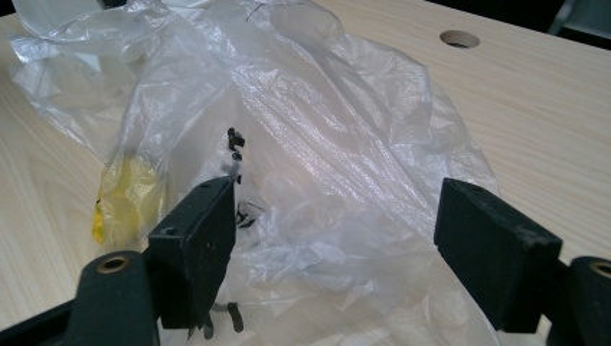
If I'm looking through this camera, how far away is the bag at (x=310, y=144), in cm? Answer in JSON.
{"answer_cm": 19.2}

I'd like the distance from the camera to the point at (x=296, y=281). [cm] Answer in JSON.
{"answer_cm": 17.4}

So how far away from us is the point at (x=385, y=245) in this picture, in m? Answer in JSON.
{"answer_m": 0.182}

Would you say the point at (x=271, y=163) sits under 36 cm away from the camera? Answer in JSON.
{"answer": true}

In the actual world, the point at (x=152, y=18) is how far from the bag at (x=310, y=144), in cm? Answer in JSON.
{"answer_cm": 18.9}

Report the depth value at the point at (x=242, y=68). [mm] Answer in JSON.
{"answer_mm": 213}

